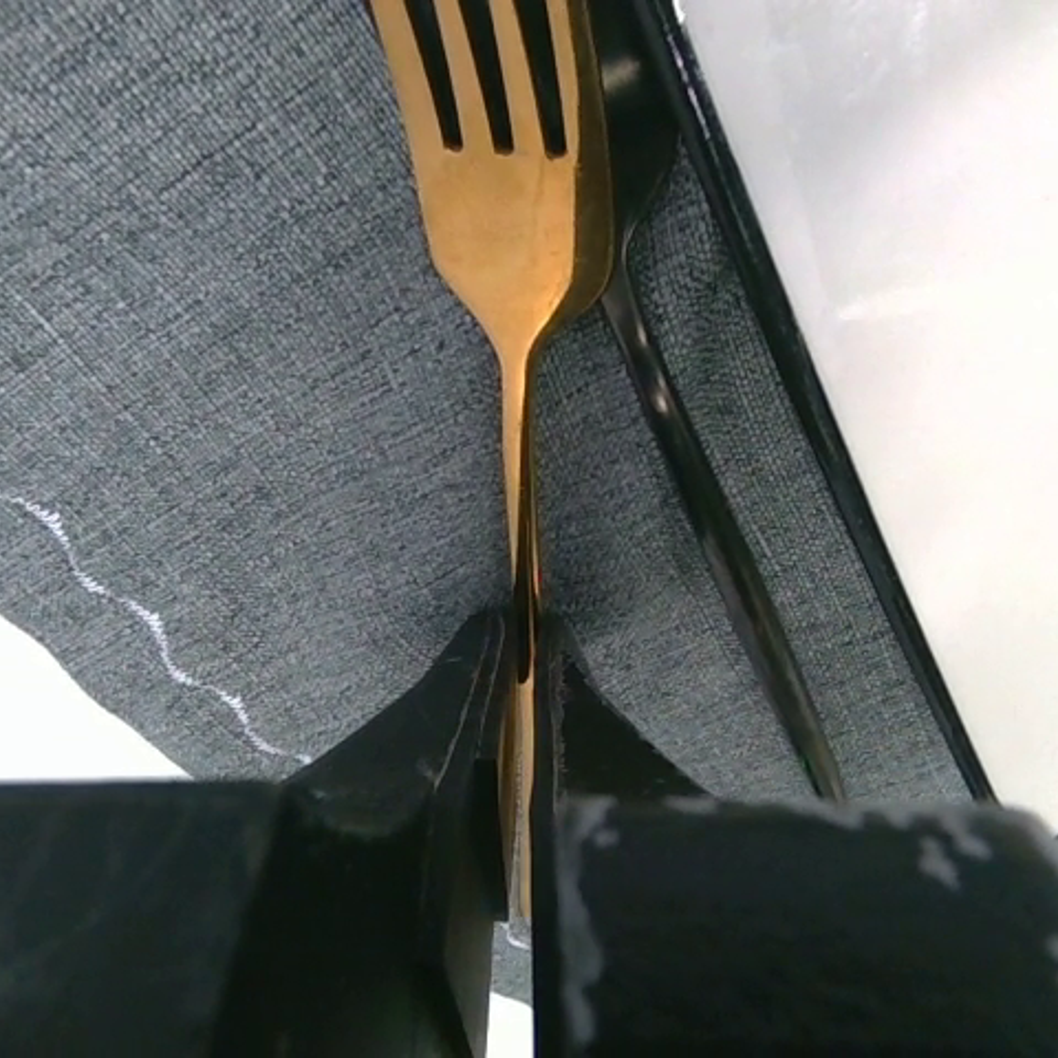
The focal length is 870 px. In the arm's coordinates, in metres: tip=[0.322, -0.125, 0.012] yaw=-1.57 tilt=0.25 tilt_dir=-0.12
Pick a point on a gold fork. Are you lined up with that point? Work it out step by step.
Gold fork: at (514, 199)
Spot straight below the gripper: (529, 631)
Gap right in the picture ~ -0.001 m
Gap up in the picture ~ 0.075 m
Picture right, in the arm's axes = (cos(yaw), sin(yaw)) = (cos(-1.57), sin(-1.57)) = (0.001, -1.000)
Picture up, in the arm's axes = (-sin(yaw), cos(yaw)) = (1.000, 0.001)
Move = gap right * picture right + gap up * picture up = -0.001 * (0.001, -1.000) + 0.075 * (1.000, 0.001) = (0.075, 0.001) m
Target = tip + move = (0.322, -0.125) + (0.075, 0.001) = (0.397, -0.124) m
Distance to move = sqrt(0.075**2 + 0.001**2) = 0.075 m
Lined up (within 0.02 m)? 0.075 >= 0.02, so no
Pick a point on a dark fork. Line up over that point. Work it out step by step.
Dark fork: at (642, 131)
Spot straight below the gripper: (529, 631)
Gap right in the picture ~ 0.014 m
Gap up in the picture ~ 0.081 m
Picture right, in the arm's axes = (cos(yaw), sin(yaw)) = (cos(-1.57), sin(-1.57)) = (0.001, -1.000)
Picture up, in the arm's axes = (-sin(yaw), cos(yaw)) = (1.000, 0.001)
Move = gap right * picture right + gap up * picture up = 0.014 * (0.001, -1.000) + 0.081 * (1.000, 0.001) = (0.081, -0.014) m
Target = tip + move = (0.322, -0.125) + (0.081, -0.014) = (0.403, -0.139) m
Distance to move = sqrt(0.081**2 + (-0.014)**2) = 0.082 m
Lined up before moving (within 0.02 m)? 0.082 >= 0.02, so no
